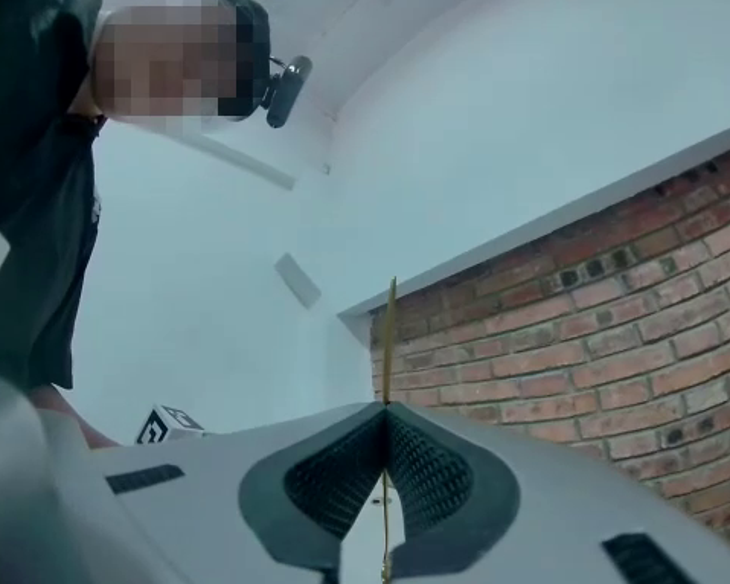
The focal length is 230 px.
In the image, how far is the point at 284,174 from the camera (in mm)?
1125

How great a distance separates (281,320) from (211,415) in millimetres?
420

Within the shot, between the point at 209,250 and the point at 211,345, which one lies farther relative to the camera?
the point at 209,250

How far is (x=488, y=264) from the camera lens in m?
0.606

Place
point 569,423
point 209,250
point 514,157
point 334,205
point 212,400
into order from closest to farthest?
point 569,423 → point 514,157 → point 212,400 → point 209,250 → point 334,205

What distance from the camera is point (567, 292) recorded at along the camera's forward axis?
421mm

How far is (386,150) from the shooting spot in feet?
3.013

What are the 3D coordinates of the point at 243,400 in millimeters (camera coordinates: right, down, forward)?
(-413, 358, 692)

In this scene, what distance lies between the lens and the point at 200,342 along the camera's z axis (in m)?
0.687

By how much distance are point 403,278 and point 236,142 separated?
114.3cm

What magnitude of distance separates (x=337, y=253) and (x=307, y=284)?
0.185 metres

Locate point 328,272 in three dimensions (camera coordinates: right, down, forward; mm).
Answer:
(-158, -85, 990)

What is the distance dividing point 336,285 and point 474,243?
57.7 cm

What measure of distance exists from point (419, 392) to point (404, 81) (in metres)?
1.544

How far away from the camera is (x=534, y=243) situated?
0.507m

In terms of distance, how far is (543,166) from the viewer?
394 millimetres

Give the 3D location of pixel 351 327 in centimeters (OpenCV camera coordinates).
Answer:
(-5.6, 14.0, 91.3)

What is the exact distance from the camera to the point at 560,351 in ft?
1.334

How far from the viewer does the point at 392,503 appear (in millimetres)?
542

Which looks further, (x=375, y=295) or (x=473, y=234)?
(x=375, y=295)

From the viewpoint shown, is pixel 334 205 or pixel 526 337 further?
pixel 334 205

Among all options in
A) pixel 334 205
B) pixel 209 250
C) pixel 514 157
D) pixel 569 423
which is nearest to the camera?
pixel 569 423

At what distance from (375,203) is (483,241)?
50.1 centimetres
